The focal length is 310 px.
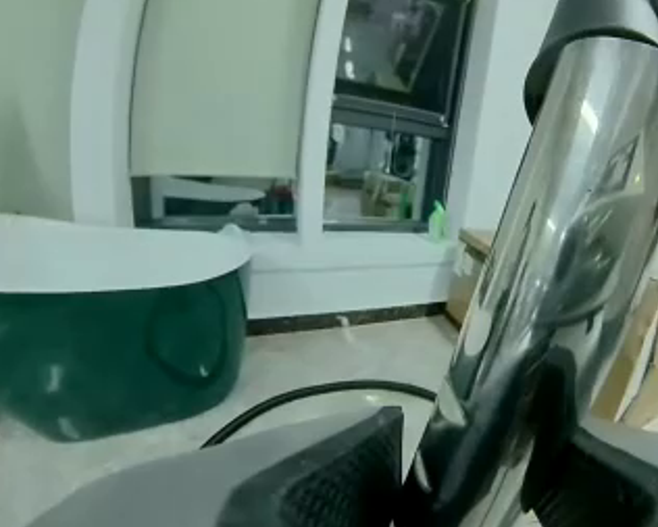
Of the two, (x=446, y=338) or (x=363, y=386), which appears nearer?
(x=363, y=386)

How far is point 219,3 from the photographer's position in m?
1.215

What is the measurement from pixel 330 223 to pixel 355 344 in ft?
2.100

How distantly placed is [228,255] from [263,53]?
0.885 m

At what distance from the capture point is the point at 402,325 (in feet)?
5.349

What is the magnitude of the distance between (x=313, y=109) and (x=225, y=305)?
2.776 ft

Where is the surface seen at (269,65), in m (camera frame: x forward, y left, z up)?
(1.337, 0.315, 0.853)

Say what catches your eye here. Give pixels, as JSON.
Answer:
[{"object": "bathtub", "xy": [73, 319]}, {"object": "wand", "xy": [575, 248]}]

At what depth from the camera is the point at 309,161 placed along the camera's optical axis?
4.548ft

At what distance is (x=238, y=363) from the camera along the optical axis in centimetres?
121.8

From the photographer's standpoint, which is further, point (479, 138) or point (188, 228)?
point (188, 228)

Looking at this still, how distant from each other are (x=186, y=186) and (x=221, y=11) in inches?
36.36

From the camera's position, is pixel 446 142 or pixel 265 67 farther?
pixel 446 142

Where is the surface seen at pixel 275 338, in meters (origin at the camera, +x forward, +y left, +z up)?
(1.543, 0.255, -0.345)

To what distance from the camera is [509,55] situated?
4.139 ft

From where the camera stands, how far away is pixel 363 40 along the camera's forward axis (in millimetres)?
1423

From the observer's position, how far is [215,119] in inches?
54.77

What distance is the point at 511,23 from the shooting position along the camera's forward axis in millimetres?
1202
